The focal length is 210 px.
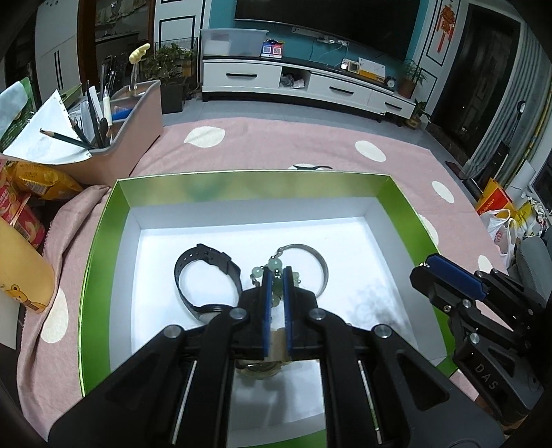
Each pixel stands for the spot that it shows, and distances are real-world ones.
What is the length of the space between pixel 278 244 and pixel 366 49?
7.233ft

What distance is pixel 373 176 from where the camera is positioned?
20.4 centimetres

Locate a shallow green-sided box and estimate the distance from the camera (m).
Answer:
(103, 241), 0.116 m

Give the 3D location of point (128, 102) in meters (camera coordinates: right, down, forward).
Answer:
(-0.228, -0.181, 0.233)

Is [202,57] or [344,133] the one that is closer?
[344,133]

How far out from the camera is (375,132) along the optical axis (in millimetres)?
1599

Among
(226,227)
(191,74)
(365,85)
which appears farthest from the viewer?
(365,85)

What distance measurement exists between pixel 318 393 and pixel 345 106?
2.024m

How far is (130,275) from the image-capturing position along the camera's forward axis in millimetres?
156

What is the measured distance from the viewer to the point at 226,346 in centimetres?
6.0

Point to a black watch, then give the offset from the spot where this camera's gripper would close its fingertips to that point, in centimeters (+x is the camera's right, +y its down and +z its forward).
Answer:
(207, 279), offset (-6.2, 2.0, 5.0)

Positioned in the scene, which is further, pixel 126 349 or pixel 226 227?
pixel 226 227

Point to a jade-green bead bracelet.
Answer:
[274,267]

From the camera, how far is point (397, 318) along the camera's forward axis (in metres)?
0.177

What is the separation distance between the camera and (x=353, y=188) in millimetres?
213

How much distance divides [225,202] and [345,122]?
5.721ft

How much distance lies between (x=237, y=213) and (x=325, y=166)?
7.19 inches

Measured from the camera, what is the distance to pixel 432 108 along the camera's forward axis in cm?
189.1

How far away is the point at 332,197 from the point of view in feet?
0.716

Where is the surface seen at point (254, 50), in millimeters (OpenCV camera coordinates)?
(-161, -1263, 1217)
